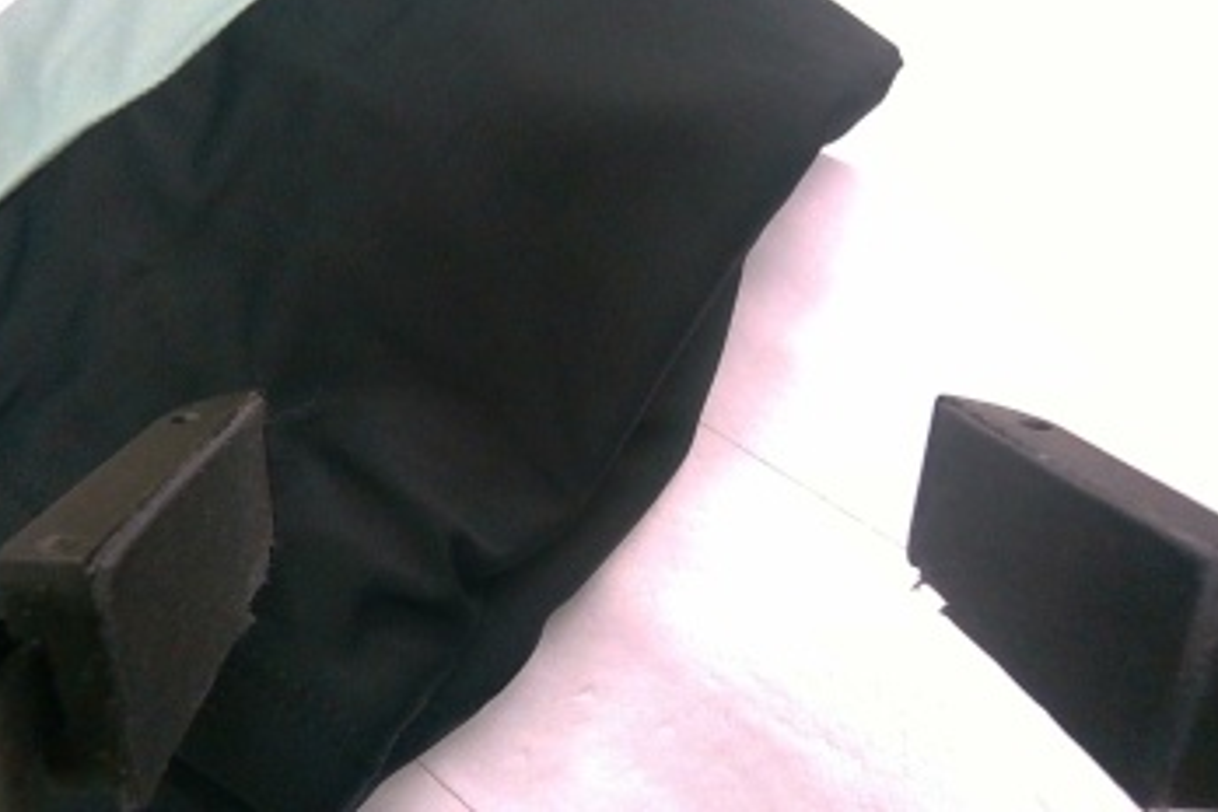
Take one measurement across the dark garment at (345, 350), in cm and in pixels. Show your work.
Physical span ~ 12.4 cm
Opposite edges: (147, 97), (548, 610)
Span in pixels = sqrt((548 - 147)**2 + (610 - 97)**2) = 651 px
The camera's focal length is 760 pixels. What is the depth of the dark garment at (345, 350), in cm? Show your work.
Distance = focal length * physical span / span in pixels = 760 * 12.4 / 651 = 14.5 cm
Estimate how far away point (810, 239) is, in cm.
19.8
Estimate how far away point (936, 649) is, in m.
0.15
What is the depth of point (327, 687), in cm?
12.0
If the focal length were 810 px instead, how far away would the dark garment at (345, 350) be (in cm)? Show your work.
Distance = focal length * physical span / span in pixels = 810 * 12.4 / 651 = 15.4 cm
